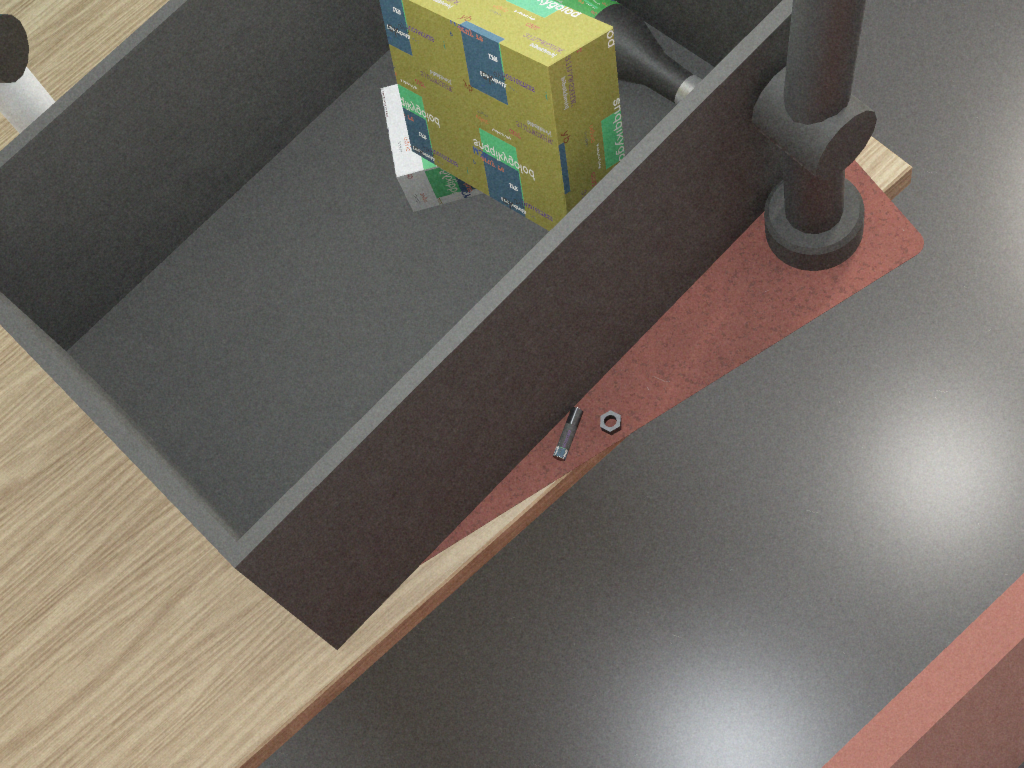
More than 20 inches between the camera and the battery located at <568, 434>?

yes

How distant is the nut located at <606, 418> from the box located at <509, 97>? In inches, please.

11 inches

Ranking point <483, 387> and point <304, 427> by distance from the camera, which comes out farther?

point <304, 427>

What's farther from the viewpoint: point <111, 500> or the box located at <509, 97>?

point <111, 500>

